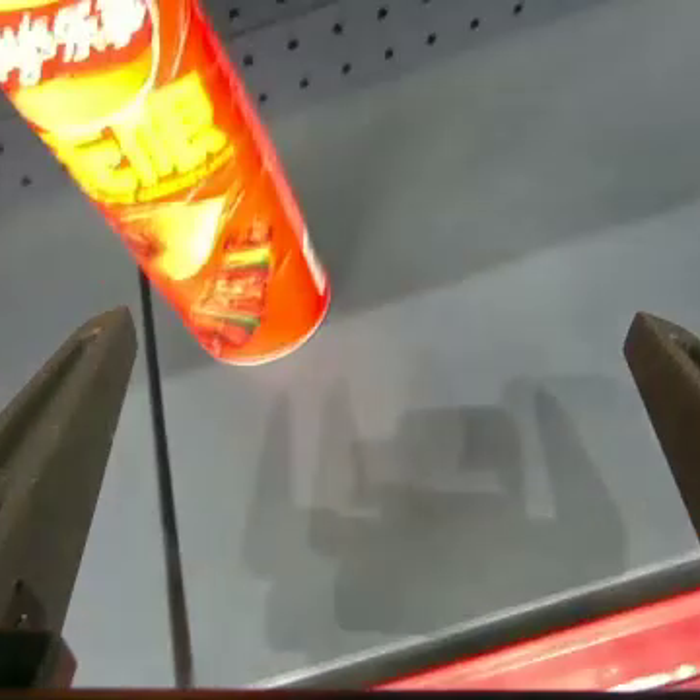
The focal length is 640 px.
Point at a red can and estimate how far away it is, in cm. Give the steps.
Pixel: (174, 175)
Endpoints: (88, 194), (238, 75)
Size in pixels = √((238 - 88)² + (194 - 75)²) = 191 px
Actual size ≈ 6.0 cm
Depth = focal length × actual size / size in pixels = 640 × 6.0 / 191 = 20.1 cm
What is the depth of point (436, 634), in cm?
21.2
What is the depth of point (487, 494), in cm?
23.3
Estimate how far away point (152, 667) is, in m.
0.227
